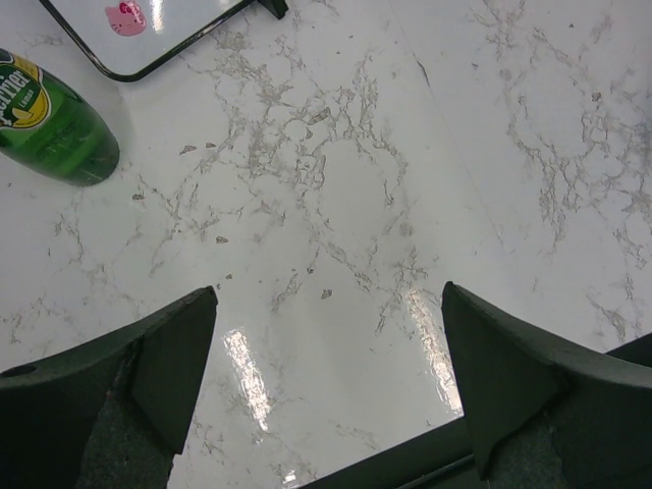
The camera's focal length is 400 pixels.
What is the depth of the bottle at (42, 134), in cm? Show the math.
Physical span ≈ 6.4 cm
Edges: (25, 164), (69, 88)
Span in the image = √((69 - 25)² + (164 - 88)²) = 88 px
Distance from the camera = focal length · physical span / span in the image = 400 · 6.4 / 88 = 29.1 cm
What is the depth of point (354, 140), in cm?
37.7
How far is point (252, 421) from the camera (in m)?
0.329
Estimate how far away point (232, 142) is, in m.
0.370
